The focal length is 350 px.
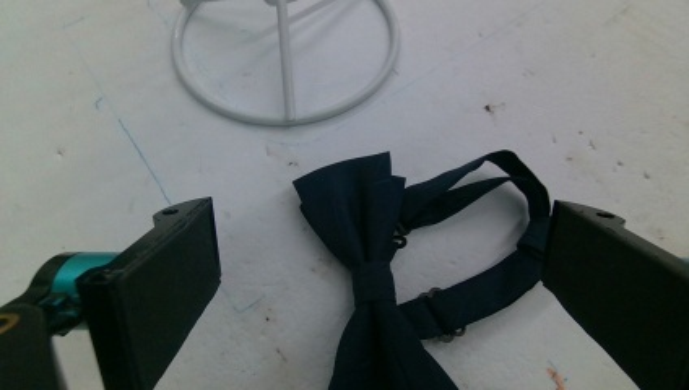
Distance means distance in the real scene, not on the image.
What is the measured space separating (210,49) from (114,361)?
0.198 meters

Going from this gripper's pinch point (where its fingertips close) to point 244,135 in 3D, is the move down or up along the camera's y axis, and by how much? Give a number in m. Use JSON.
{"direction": "up", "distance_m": 0.039}

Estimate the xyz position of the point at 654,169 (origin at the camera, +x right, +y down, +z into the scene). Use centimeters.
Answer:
(16.6, -1.3, 18.8)

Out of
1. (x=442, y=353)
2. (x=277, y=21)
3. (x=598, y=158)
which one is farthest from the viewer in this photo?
(x=277, y=21)

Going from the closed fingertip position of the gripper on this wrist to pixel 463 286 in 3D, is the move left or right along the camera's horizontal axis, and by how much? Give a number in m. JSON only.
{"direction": "right", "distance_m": 0.042}

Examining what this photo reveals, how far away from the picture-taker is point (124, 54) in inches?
8.25

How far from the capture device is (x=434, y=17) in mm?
229

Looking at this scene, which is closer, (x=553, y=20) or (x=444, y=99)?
(x=444, y=99)

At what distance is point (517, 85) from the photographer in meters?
0.208

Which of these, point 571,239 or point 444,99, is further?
point 444,99

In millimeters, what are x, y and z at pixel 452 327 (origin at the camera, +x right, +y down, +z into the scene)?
(45, 55, 146)

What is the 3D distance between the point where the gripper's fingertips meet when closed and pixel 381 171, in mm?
56

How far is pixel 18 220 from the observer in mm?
167

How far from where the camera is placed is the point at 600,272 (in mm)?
79

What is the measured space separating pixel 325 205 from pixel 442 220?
0.188 ft

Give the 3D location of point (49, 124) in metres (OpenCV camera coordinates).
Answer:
(-0.159, -0.038, 0.189)

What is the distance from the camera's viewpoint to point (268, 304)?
155 mm

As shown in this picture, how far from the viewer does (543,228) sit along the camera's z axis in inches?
6.17

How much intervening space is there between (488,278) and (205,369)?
125 millimetres

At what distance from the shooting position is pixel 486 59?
216 millimetres

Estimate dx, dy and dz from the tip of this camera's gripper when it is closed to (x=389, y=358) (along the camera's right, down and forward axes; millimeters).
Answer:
(7, 53, 17)

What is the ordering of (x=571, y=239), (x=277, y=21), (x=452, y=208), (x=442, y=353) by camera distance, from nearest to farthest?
(x=571, y=239), (x=442, y=353), (x=452, y=208), (x=277, y=21)

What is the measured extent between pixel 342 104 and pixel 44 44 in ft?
0.606

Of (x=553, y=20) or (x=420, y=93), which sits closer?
(x=420, y=93)

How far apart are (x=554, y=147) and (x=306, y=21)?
166mm

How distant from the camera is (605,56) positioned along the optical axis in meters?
0.220
